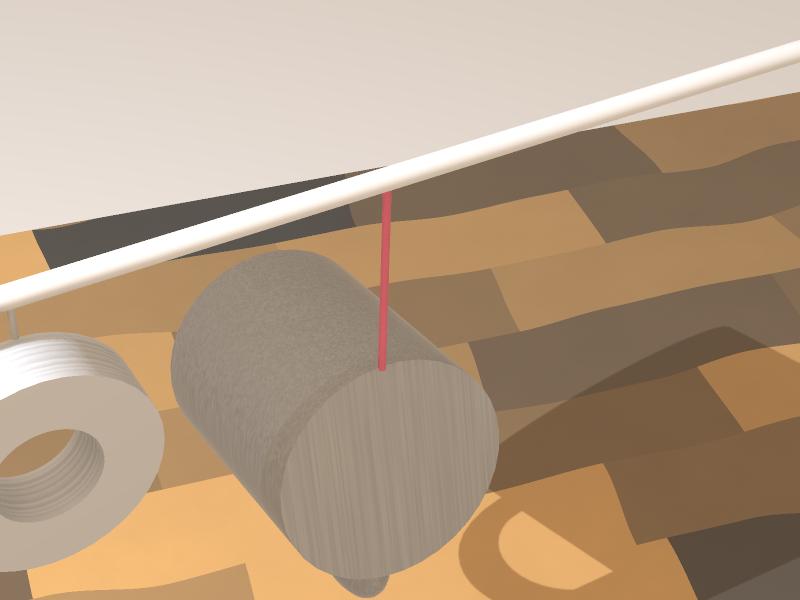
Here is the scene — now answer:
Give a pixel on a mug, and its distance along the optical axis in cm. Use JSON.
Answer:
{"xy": [334, 416], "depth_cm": 53.0}

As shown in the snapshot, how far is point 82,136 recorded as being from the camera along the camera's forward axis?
229.3 cm

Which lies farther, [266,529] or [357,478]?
[266,529]

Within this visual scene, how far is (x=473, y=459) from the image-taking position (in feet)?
1.851

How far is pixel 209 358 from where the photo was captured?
0.580 metres

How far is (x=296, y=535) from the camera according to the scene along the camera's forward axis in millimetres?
542

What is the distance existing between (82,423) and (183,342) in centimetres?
14.2

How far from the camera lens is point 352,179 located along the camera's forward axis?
18.85 inches

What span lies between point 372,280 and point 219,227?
36.5 centimetres

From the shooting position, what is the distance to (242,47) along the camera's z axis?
2.468 m

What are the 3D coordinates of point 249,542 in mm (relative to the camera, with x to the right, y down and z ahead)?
(-60, 97, 699)

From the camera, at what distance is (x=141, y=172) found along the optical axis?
2237 mm

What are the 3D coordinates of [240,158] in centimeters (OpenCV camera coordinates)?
(-20.8, -18.4, 226.6)

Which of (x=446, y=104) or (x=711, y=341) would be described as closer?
(x=711, y=341)

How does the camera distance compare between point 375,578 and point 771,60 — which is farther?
point 375,578

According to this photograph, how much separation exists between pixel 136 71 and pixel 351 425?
194.4 cm

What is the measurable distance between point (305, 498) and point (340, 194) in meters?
0.110

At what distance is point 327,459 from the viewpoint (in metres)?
0.536
